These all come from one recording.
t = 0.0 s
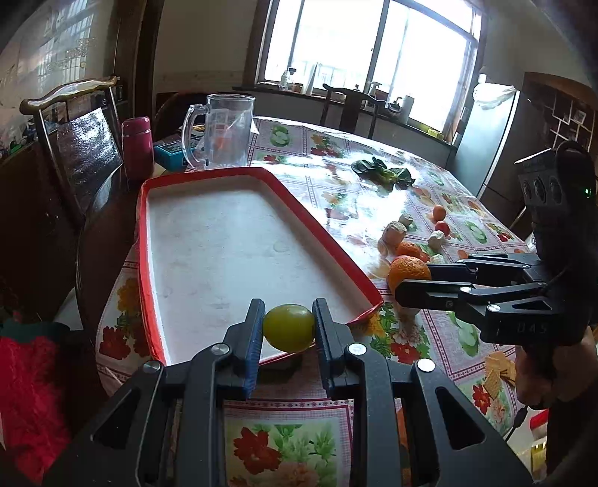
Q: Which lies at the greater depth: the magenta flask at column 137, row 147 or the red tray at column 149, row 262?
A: magenta flask
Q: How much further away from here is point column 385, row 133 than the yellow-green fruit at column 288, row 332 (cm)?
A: 142.7
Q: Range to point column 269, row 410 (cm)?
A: 14.2
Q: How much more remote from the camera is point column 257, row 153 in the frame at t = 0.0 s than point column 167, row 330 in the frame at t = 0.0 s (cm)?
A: 30.7
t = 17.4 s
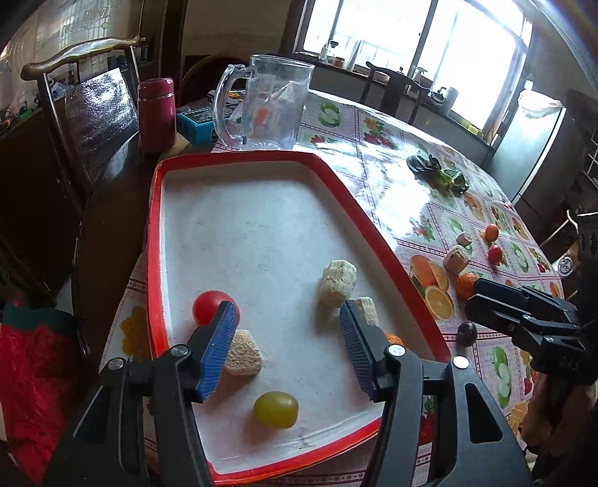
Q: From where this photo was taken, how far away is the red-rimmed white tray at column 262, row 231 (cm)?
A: 22.5
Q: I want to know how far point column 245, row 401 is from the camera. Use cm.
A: 12.6
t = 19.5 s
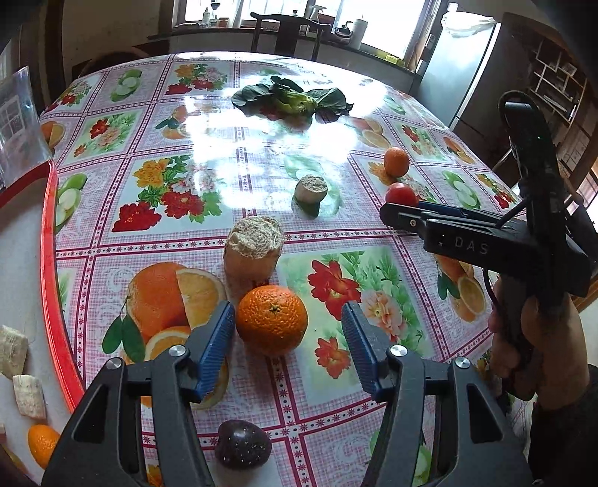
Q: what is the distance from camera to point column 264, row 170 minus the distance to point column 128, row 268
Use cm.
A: 7.8
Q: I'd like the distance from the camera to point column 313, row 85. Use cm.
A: 33.9
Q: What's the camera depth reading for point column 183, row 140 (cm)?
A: 21.2
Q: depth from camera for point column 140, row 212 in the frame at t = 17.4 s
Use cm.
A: 24.8
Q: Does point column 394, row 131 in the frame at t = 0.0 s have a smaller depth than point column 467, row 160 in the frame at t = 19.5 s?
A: no
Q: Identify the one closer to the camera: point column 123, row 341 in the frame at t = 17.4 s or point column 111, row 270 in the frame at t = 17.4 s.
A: point column 123, row 341 in the frame at t = 17.4 s
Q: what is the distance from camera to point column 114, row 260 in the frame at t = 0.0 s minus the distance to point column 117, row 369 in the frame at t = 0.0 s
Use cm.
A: 10.4
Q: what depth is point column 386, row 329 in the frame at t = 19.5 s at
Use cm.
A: 13.7
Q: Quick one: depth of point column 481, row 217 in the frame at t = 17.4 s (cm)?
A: 38.4
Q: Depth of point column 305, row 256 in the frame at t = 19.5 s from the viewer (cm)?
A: 15.9
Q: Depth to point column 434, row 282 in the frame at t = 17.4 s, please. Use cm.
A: 23.3
